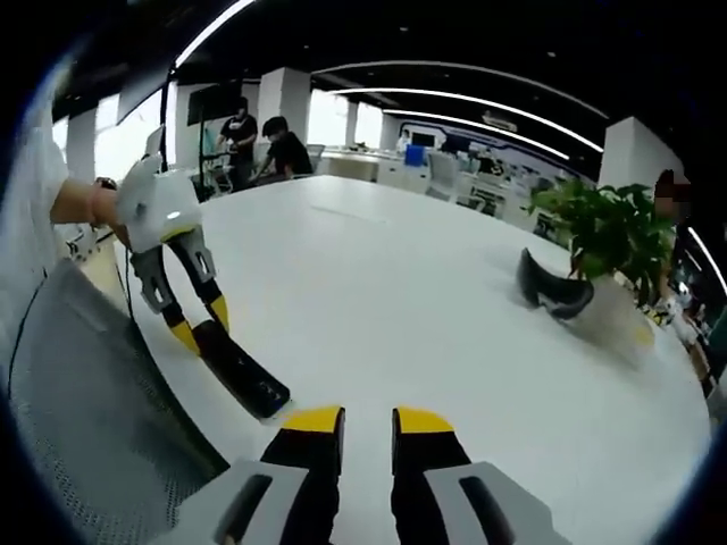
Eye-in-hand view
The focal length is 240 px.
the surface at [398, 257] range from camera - 46.0 cm
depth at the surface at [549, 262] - 58.9 cm
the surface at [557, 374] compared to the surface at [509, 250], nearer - the surface at [557, 374]
